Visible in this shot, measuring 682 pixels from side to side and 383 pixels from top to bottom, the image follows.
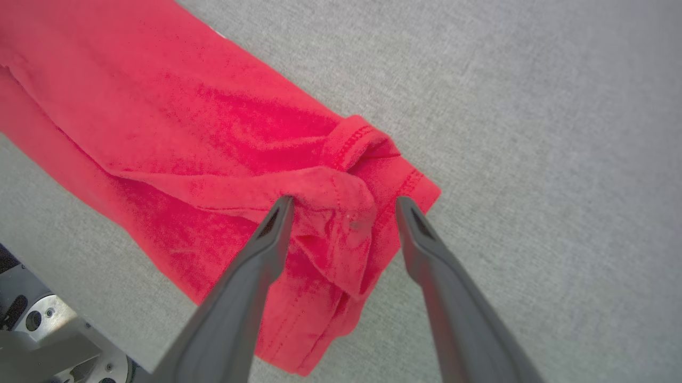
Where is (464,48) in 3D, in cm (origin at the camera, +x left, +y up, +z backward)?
(-7.9, 8.8, -16.4)

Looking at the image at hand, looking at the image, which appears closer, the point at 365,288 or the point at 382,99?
the point at 365,288

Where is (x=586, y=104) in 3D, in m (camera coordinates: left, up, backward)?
(-0.159, 0.053, -0.161)

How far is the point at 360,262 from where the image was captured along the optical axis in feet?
0.40

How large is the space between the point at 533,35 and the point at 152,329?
29.9cm

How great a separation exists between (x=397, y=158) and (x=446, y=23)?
0.334 feet

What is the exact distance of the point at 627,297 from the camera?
14.0 centimetres

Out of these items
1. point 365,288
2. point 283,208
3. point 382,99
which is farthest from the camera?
point 382,99

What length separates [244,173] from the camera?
0.14 m

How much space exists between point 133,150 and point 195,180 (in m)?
0.04

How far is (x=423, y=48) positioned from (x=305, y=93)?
8.1 cm

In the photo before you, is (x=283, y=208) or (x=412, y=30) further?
(x=412, y=30)

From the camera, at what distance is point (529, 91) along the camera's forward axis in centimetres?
16.0

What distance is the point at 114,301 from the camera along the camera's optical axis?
14.4cm

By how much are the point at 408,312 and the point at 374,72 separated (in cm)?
13.9

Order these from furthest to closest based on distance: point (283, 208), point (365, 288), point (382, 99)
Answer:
1. point (382, 99)
2. point (365, 288)
3. point (283, 208)

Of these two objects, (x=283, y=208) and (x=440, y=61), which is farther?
(x=440, y=61)

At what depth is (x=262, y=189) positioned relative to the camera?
0.12 metres

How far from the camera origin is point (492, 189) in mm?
148

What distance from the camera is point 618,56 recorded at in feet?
0.56

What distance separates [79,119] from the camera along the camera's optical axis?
145 mm

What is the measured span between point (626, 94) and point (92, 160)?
33.7cm

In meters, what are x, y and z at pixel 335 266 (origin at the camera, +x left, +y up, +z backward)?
(0.002, -0.037, -0.121)
